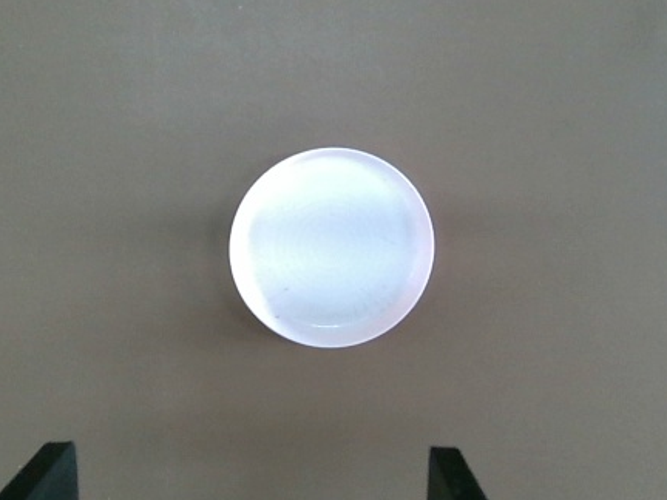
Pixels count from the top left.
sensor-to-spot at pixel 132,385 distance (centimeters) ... 57
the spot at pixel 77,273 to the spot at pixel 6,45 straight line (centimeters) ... 21
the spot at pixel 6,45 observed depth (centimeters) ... 50
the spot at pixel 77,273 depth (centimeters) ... 55
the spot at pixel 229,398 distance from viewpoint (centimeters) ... 58
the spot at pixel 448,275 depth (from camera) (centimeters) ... 58
